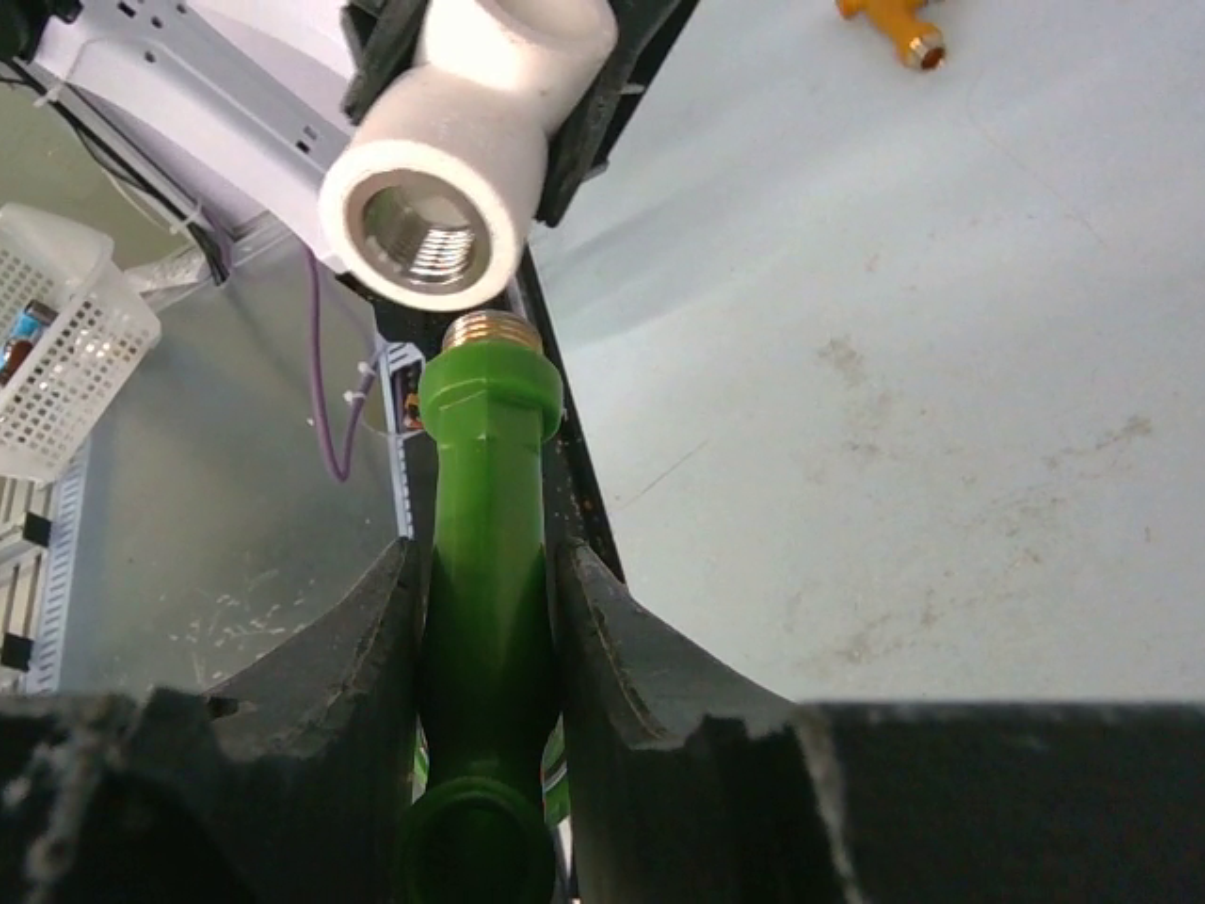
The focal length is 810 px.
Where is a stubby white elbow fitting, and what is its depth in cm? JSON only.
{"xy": [437, 174], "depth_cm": 13.6}
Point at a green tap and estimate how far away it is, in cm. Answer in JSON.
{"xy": [471, 839], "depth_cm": 10.3}
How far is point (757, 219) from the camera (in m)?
0.555
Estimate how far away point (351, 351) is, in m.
0.684
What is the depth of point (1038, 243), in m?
0.455
